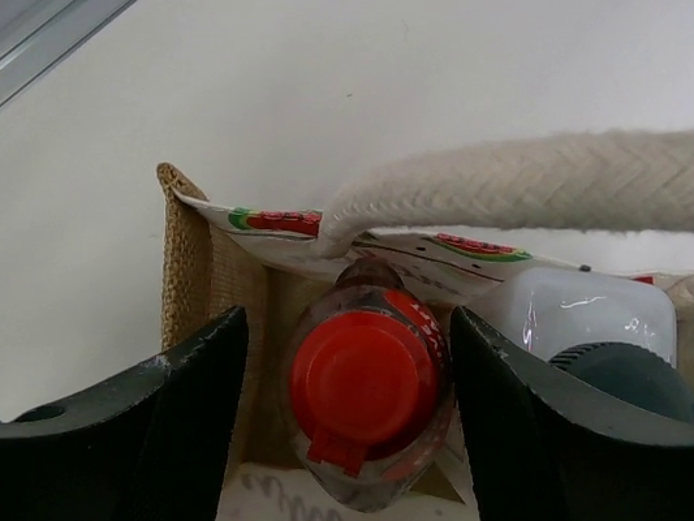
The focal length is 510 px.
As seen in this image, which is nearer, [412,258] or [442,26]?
[412,258]

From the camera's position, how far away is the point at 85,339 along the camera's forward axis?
0.978 feet

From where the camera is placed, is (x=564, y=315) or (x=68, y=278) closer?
(x=564, y=315)

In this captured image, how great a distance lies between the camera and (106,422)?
0.070m

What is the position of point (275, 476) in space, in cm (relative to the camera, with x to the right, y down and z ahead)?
(-3.0, 9.0, 21.7)

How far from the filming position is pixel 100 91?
33.1cm

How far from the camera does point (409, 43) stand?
0.333 meters

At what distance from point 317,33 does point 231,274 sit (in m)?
0.214

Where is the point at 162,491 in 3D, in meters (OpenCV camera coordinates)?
(-0.030, 0.038, 0.085)

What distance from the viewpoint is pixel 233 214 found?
15.3cm

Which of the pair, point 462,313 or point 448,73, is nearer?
point 462,313

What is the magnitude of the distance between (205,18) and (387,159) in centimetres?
15.9

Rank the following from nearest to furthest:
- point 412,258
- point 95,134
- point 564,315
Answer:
point 564,315, point 412,258, point 95,134

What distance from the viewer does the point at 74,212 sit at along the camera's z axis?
31.4 cm

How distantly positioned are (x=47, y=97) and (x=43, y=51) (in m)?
0.049

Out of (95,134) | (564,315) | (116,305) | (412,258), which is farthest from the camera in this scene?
(95,134)

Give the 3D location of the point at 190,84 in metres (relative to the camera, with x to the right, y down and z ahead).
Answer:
(-0.102, -0.115, 0.330)

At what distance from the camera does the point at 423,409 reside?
0.342 feet

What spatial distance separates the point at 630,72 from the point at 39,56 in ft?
1.320

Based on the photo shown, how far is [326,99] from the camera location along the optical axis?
325 mm

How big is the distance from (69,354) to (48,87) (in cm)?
17.5

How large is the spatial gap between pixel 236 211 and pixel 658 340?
12.1 centimetres

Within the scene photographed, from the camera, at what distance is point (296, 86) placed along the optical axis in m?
0.328
